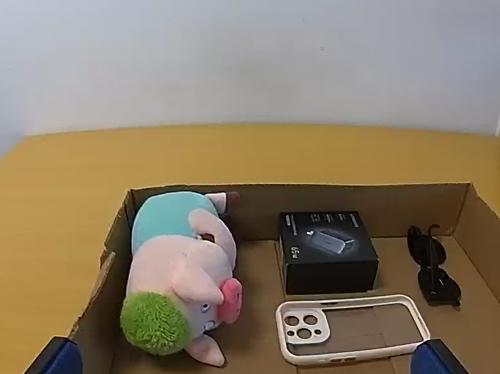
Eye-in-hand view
(1) Should a planner that only sees the right half of the picture be able to grasp the black box seen at (329, 253)?
Solution: yes
(2) Hooking the black box seen at (329, 253) and towing it rightward across the picture would take it which way, away from the centre or toward the centre?
Solution: away from the centre
